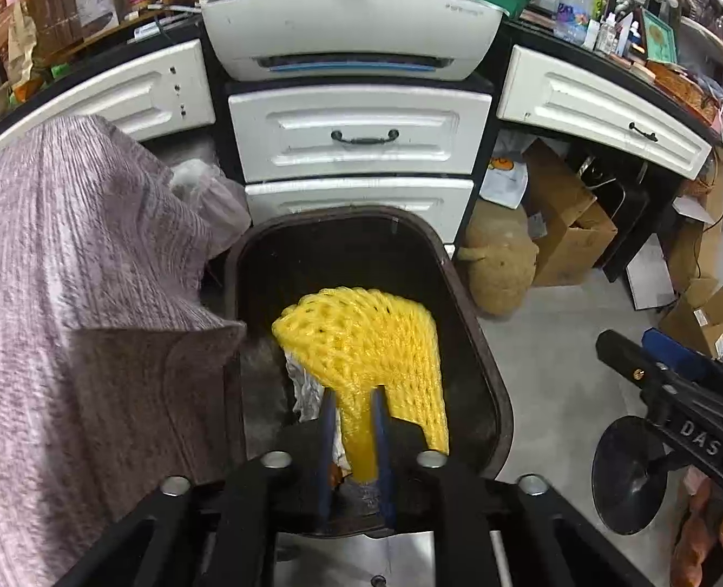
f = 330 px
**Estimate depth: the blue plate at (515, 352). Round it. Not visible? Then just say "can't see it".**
can't see it

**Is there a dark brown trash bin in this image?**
yes

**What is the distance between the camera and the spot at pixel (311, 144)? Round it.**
0.51 meters

